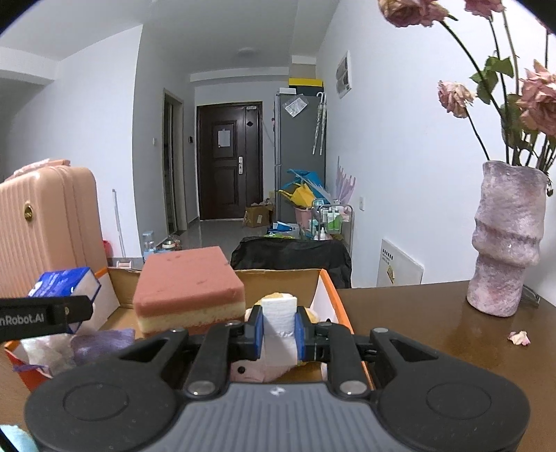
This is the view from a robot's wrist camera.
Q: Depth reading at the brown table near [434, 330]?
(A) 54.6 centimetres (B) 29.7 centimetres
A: (B) 29.7 centimetres
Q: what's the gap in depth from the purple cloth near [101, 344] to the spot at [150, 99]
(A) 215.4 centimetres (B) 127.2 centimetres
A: (A) 215.4 centimetres
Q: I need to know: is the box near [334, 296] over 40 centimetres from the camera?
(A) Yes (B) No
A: (B) No
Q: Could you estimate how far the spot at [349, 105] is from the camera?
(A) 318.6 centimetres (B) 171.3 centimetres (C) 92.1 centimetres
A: (B) 171.3 centimetres
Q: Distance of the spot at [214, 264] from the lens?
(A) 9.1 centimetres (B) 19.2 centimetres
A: (B) 19.2 centimetres
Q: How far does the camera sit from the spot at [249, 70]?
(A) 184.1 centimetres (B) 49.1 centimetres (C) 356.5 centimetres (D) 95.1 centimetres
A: (C) 356.5 centimetres
